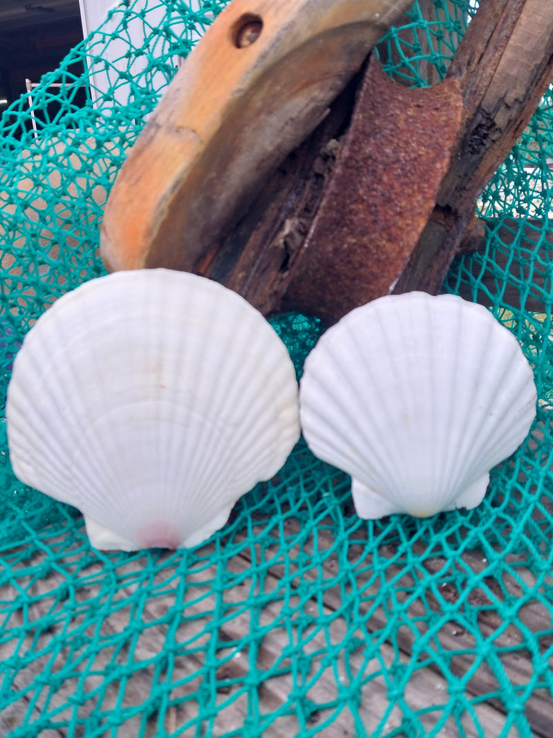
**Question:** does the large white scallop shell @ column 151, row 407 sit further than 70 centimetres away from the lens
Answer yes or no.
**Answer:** no

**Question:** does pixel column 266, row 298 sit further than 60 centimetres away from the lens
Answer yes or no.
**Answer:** no

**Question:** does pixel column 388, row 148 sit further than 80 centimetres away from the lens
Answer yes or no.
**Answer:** no

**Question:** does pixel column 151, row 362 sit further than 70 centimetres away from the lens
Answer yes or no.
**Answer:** no

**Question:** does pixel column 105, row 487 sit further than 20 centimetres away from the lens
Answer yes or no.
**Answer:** yes

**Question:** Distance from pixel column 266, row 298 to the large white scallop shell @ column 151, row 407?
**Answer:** 7.5 centimetres

